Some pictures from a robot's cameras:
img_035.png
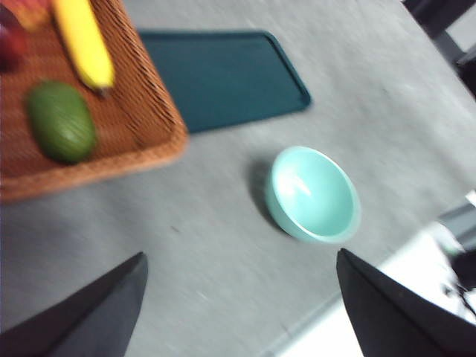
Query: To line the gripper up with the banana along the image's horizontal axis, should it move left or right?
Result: left
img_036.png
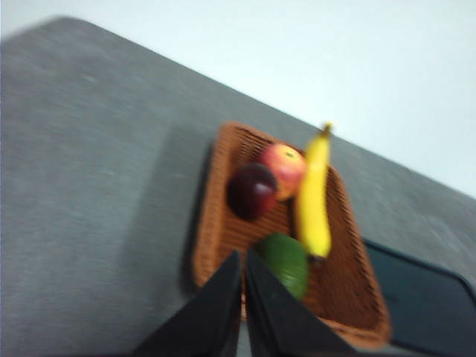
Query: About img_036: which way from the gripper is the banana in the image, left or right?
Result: right
